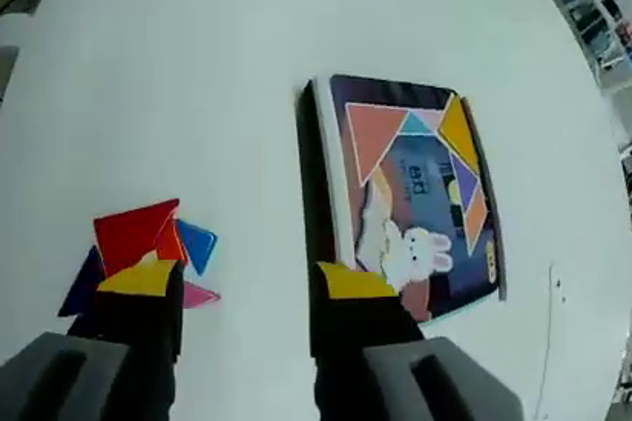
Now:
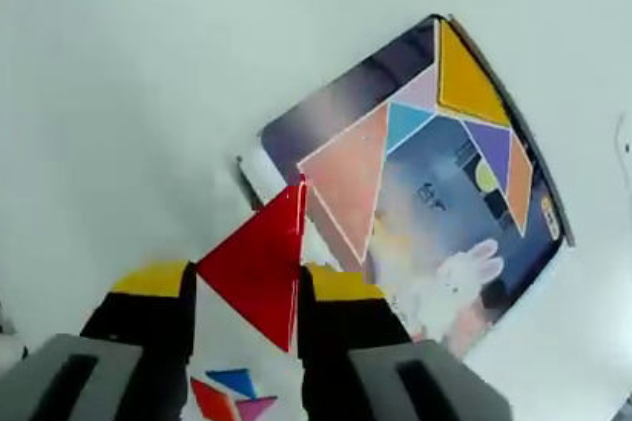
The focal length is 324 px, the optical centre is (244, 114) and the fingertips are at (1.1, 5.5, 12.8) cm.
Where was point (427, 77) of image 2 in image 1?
[436, 114]
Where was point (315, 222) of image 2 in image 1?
[341, 139]
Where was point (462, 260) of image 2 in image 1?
[425, 237]
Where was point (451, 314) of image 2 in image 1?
[407, 277]
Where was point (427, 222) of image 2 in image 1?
[409, 192]
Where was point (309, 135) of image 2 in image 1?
[358, 94]
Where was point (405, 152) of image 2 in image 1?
[409, 141]
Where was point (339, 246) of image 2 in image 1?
[351, 163]
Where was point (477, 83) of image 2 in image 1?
[465, 138]
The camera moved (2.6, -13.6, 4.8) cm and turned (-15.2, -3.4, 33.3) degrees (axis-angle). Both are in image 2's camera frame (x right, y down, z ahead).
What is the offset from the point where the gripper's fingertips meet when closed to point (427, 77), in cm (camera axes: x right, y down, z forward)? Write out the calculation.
In image 1: (436, 114)
Lens distortion: too large to triangulate
Depth by eye ≈ 17.2 cm
Right of the camera ≈ 10.9 cm
Down from the camera ≈ -2.2 cm
Offset = (right, down, depth) − fingertips = (10.9, -2.2, 17.2) − (1.1, 5.5, 12.8) = (9.8, -7.7, 4.4) cm
Between the fingers? no
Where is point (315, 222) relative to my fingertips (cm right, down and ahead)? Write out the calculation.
In image 1: (341, 139)
Lens distortion: small
Without the rotation = (341, 139) rotated by (15.2, 3.4, -33.3) degrees = (338, -10)
Parallax in y = -10 − 222 = -232 px
Pixels from centre = -10 − 114 = -124 px
Depth = (focal length × move down − pixels from centre × move ahead) / parallax = (324 × (-13.6) − (-124) × 4.8) / (-232) = (-4406.4 − (-595.2)) / (-232) = -3811.2 / (-232) = 16.4 cm
Right of the camera ≈ 3.8 cm
Down from the camera ≈ 5.8 cm
Offset = (right, down, depth) − fingertips = (3.8, 5.8, 16.4) − (1.1, 5.5, 12.8) = (2.7, 0.3, 3.6) cm
Between the fingers? no
